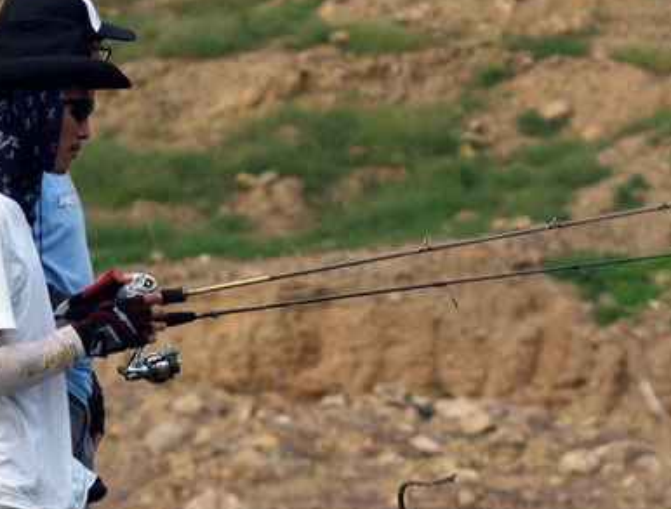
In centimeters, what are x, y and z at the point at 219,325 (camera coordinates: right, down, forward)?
(-108, 67, 4724)

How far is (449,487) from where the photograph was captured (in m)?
42.3

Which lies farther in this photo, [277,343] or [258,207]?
[258,207]

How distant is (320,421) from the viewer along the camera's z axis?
45.4 m

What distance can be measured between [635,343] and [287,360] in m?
3.67

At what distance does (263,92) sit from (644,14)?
5.57m

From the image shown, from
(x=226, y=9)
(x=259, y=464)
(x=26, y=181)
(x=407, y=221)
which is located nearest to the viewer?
(x=26, y=181)

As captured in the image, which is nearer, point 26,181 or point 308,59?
point 26,181

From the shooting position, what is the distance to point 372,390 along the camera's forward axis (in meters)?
47.2

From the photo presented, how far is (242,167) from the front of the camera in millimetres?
56539

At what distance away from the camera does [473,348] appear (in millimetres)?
47568

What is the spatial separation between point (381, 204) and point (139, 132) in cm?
496

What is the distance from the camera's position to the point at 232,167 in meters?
56.6

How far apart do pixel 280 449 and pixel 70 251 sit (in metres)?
31.2

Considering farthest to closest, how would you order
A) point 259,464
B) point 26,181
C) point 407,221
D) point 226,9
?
point 226,9 → point 407,221 → point 259,464 → point 26,181

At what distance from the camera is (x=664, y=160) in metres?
54.3

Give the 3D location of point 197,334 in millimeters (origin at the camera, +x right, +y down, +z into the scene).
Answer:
(-1293, 748, 47167)

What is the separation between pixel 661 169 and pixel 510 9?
8389 millimetres

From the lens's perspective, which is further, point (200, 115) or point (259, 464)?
point (200, 115)

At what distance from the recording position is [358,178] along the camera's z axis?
56.6 m

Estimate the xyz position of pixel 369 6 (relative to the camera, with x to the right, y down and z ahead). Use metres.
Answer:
(0.42, -3.09, 62.80)

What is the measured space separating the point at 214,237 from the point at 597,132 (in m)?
5.83

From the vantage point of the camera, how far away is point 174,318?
13.4 meters
